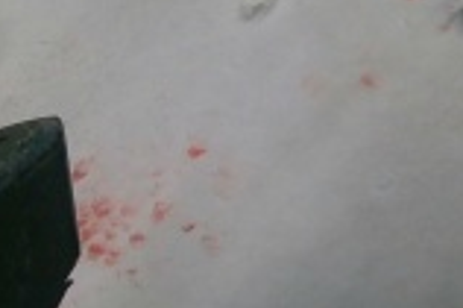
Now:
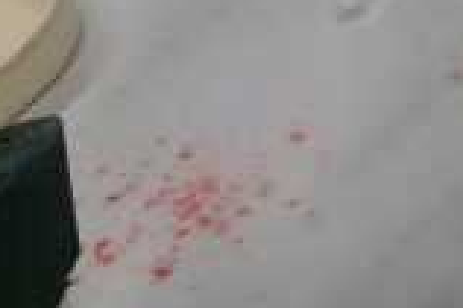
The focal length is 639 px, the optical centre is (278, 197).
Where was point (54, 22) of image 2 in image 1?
out of view
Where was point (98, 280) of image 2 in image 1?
out of view
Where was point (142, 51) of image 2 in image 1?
[34, 58]
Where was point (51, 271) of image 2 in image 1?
on the gripper
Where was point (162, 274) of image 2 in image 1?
out of view
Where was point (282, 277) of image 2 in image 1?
out of view
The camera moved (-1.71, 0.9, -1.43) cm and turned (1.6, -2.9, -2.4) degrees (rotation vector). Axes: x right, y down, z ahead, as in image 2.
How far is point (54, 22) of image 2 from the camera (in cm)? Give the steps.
In image 1: out of view, so can't triangulate
Estimated depth ≈ 20.5 cm
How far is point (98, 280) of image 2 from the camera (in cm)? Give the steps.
In image 1: out of view, so can't triangulate
Estimated depth ≈ 16.7 cm
